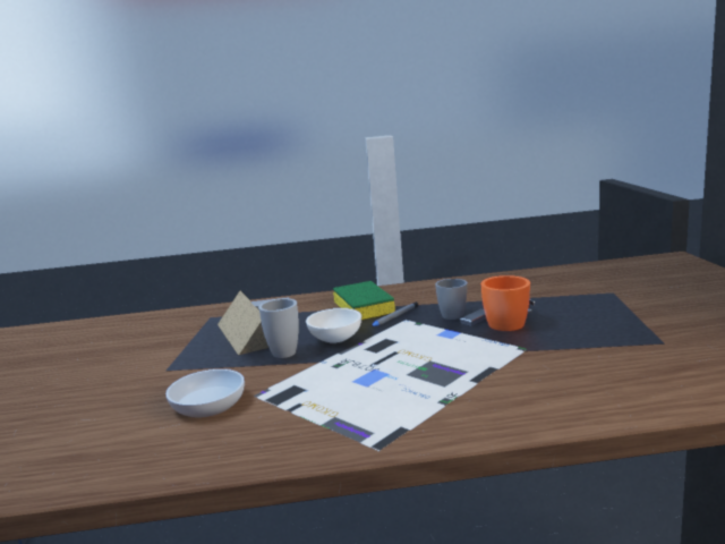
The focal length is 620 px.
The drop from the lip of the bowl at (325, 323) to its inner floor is 2.7 centimeters.
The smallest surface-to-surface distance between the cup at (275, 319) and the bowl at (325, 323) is 1.9 centimeters.
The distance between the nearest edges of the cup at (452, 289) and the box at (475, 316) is 1.3 centimeters.
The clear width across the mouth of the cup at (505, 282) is 6.0 centimeters.
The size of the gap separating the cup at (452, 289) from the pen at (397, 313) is 5.3 centimeters.
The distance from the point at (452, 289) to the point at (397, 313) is 10.3 centimeters.
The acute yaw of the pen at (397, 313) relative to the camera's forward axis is 44°.
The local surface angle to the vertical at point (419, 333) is 90°.
